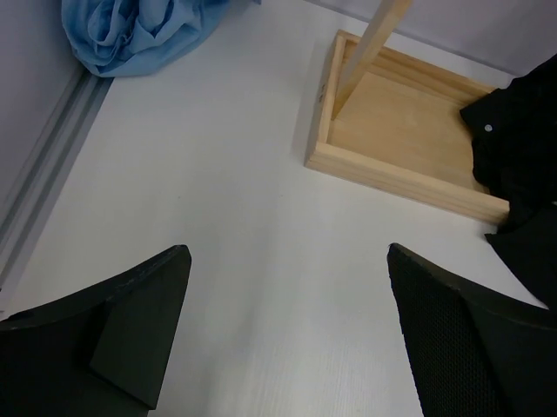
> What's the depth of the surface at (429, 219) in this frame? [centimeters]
The depth is 51.9 centimeters.
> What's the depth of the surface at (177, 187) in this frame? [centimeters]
The depth is 44.5 centimeters.
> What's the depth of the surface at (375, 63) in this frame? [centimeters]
The depth is 57.7 centimeters.
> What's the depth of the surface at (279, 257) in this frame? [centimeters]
The depth is 44.3 centimeters.
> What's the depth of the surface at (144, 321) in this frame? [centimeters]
The depth is 10.5 centimeters.
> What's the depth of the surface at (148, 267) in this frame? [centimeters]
The depth is 11.4 centimeters.
